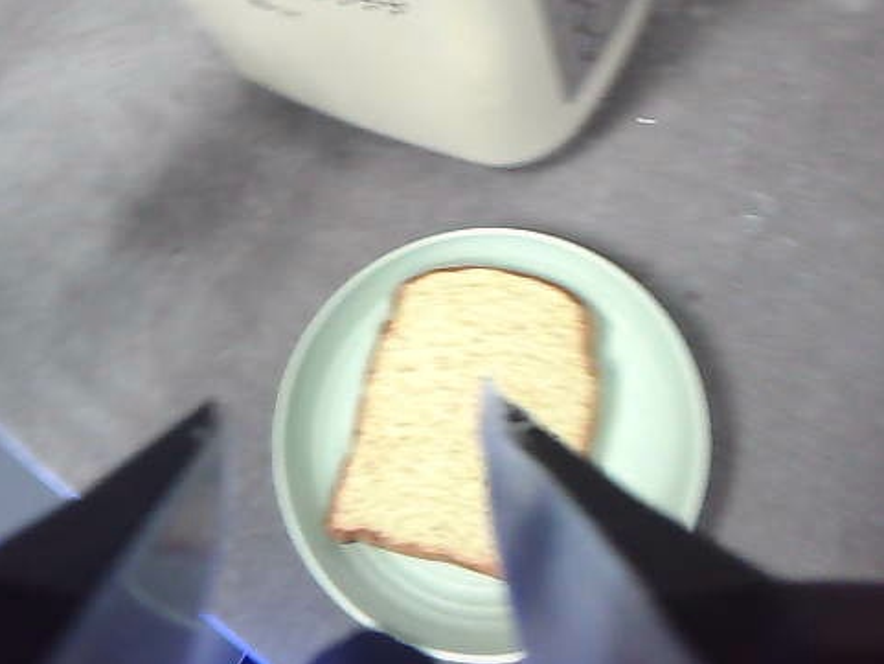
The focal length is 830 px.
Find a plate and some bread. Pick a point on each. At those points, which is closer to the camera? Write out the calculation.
Plate: at (442, 609), depth ~ 36.6 cm
Bread: at (462, 326), depth ~ 40.9 cm
Comparison: 36.6 < 40.9
Answer: plate
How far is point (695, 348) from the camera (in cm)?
38.8
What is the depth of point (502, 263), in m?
0.421
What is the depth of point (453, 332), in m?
0.410
